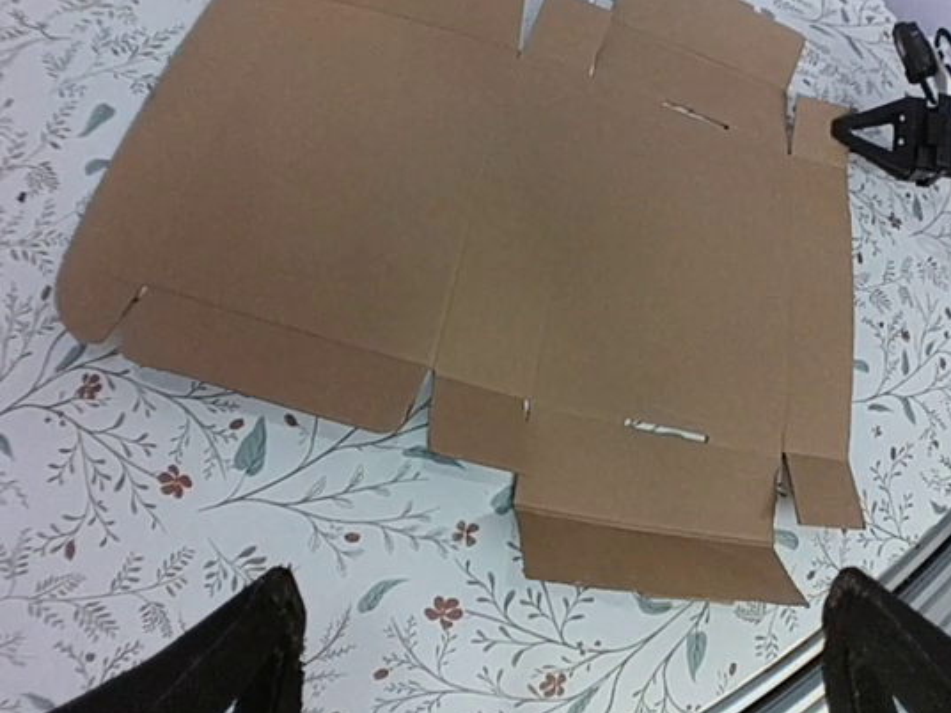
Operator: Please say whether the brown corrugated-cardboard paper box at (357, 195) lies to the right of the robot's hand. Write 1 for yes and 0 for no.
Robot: 0
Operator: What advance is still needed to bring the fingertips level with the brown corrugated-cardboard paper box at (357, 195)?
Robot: To be level with the brown corrugated-cardboard paper box at (357, 195), the gripper must still advance 0.29 meters.
